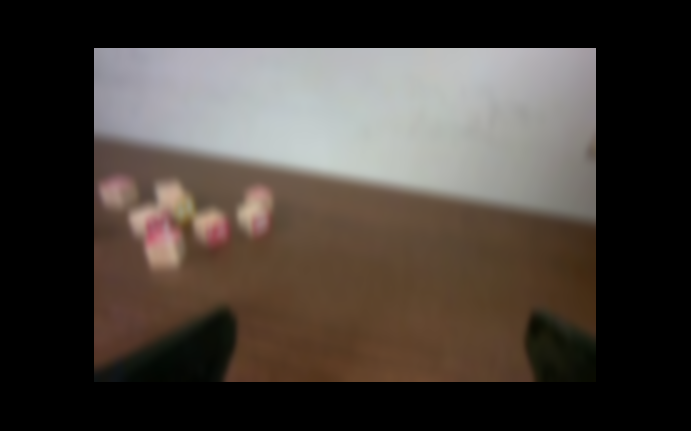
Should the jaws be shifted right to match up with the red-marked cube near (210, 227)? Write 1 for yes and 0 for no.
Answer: 0
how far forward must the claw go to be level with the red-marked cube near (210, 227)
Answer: roughly 0.260 m
